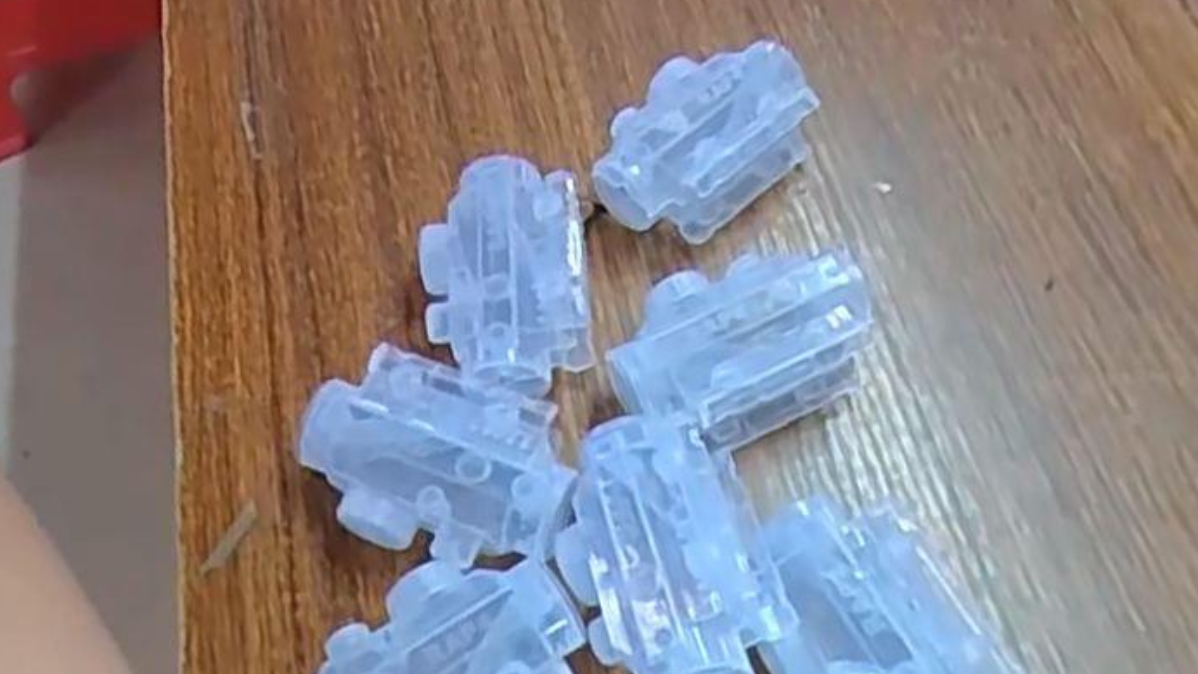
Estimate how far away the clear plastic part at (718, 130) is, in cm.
35.8
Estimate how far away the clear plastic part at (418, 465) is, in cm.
30.8
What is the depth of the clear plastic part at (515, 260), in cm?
33.6
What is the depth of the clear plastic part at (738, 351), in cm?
32.2
